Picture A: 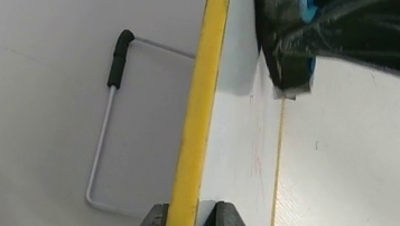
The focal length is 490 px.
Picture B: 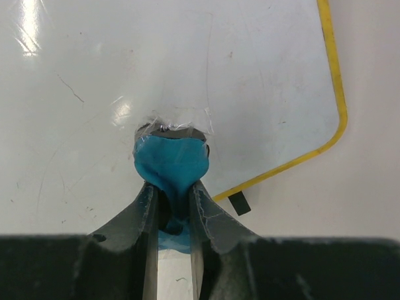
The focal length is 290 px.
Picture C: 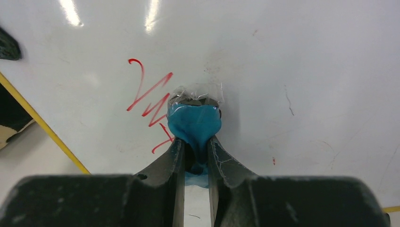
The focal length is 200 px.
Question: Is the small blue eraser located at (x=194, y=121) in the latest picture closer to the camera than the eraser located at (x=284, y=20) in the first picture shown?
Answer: yes

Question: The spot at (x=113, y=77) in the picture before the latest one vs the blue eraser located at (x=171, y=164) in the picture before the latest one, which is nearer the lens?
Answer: the blue eraser located at (x=171, y=164) in the picture before the latest one

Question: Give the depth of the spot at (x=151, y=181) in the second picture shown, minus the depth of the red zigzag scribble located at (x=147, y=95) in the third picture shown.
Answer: -0.020 m

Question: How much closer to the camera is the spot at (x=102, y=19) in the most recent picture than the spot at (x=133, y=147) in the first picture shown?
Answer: 0.255 m

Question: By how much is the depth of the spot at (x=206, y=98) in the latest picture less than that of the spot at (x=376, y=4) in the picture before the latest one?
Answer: 0.179 m

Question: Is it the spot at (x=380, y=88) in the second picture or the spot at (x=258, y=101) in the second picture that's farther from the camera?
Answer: the spot at (x=380, y=88) in the second picture

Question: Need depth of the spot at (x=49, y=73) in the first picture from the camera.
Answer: around 0.369 m

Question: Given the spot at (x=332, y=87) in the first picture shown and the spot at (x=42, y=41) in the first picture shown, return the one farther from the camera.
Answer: the spot at (x=332, y=87) in the first picture shown

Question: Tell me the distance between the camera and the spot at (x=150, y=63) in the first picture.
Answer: around 0.416 m

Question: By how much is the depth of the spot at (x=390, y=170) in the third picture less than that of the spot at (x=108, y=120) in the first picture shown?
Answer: 0.221 m

